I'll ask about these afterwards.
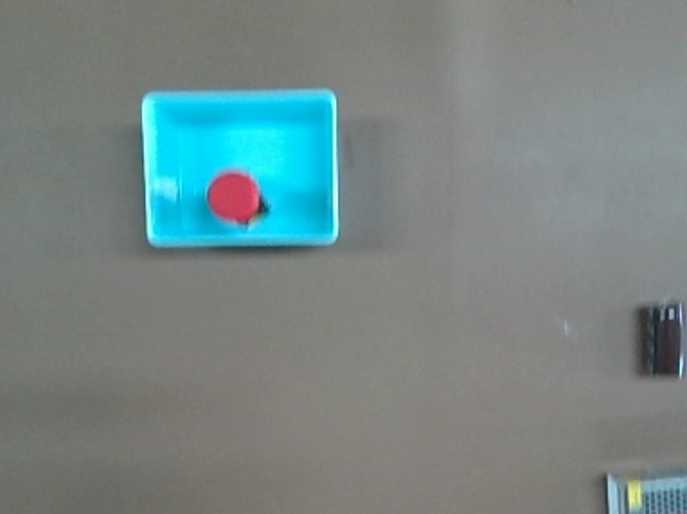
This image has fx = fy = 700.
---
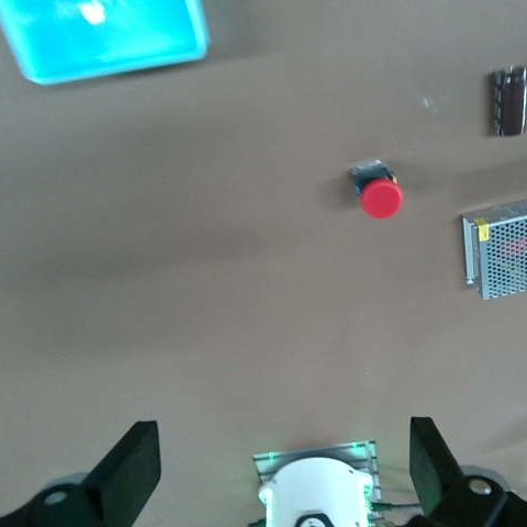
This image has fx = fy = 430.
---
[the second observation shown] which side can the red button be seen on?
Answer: right
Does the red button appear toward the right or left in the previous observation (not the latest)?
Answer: left
